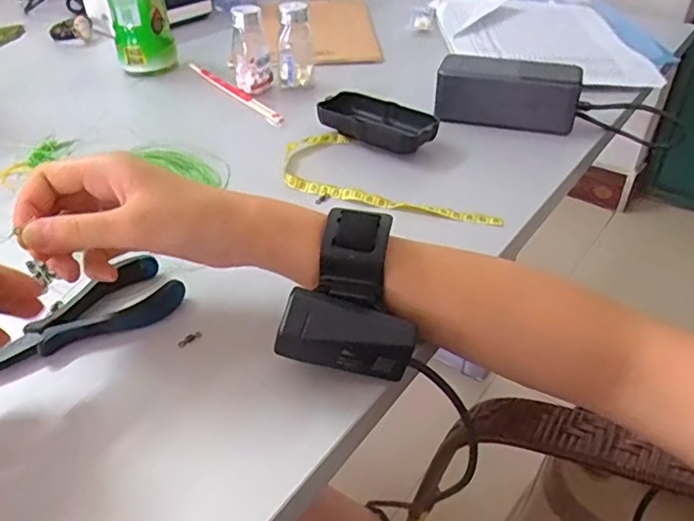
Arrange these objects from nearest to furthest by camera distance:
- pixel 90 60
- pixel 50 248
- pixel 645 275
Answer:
pixel 50 248 < pixel 90 60 < pixel 645 275

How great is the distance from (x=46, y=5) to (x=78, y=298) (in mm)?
669

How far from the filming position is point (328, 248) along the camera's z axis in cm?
31.6

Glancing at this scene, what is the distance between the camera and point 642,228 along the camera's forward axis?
4.083 feet

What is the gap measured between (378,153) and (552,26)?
0.349 meters

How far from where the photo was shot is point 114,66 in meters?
0.664

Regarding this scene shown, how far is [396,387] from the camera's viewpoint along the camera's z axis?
1.039 ft

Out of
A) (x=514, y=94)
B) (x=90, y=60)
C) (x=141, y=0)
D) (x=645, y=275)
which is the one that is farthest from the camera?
(x=645, y=275)

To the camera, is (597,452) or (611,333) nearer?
(611,333)

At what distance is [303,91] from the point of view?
0.617 meters

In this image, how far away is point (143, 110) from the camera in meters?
0.577

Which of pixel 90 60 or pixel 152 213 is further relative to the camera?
pixel 90 60

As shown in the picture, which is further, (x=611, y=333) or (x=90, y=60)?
(x=90, y=60)

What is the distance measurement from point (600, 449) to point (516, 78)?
1.016 feet

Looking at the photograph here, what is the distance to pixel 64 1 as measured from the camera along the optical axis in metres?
0.825

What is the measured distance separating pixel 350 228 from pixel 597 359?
5.82 inches

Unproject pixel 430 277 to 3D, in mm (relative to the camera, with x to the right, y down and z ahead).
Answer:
(46, 9, 319)

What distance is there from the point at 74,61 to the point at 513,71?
0.498m

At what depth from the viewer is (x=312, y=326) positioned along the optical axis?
11.64 inches

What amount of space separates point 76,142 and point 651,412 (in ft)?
1.635

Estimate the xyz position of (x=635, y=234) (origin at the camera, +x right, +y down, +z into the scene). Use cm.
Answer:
(61.9, -5.5, 125.2)

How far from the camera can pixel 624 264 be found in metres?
1.346

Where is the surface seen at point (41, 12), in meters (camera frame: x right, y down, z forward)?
(-0.436, -0.354, 0.832)
